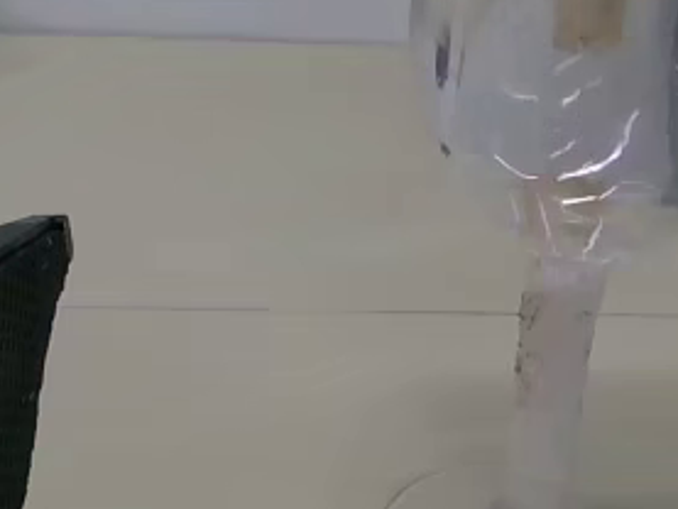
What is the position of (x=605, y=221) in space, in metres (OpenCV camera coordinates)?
(0.050, -0.006, 0.184)

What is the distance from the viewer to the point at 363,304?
0.35 m

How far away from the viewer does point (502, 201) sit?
191 mm

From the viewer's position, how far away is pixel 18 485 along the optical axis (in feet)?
0.29

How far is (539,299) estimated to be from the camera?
0.21 metres

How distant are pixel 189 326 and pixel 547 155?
6.93 inches

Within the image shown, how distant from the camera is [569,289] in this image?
20.9cm

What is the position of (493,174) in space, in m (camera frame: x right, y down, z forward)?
(0.030, -0.016, 0.189)

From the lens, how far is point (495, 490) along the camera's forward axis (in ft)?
0.86

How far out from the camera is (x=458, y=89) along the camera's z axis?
18.7 cm

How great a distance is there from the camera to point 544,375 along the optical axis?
0.22 m

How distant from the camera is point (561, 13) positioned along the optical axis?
17.1 centimetres

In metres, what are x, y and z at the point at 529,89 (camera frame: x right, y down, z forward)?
(0.035, -0.031, 0.179)
